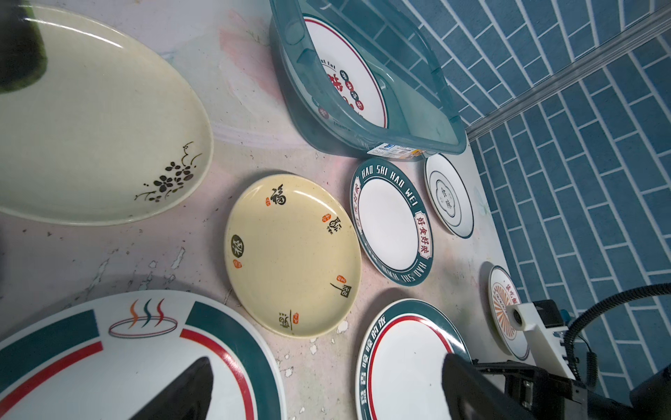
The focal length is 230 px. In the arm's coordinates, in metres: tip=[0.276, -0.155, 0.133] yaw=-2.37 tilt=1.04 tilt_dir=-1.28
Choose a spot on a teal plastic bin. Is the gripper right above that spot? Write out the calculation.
Teal plastic bin: pixel (327, 120)
Spot straight below the gripper: (236, 347)
Offset right in the picture ≈ 0.046 m
Offset up in the picture ≈ 0.198 m
Picture right, in the arm's axes = (cos(yaw), sin(yaw)) = (cos(-2.37), sin(-2.37)) = (-0.717, -0.697)
Picture up, in the arm's axes = (-sin(yaw), cos(yaw)) = (0.697, -0.717)
Move = offset right × picture right + offset up × picture up = 0.046 × (-0.717, -0.697) + 0.198 × (0.697, -0.717) = (0.105, -0.174) m
Goal = tip + move = (0.276, -0.155) + (0.105, -0.174) = (0.381, -0.329) m
Length of the move = √(0.105² + (-0.174)²) = 0.203 m
Lined up (within 0.02 m)? 0.203 ≥ 0.02, so no
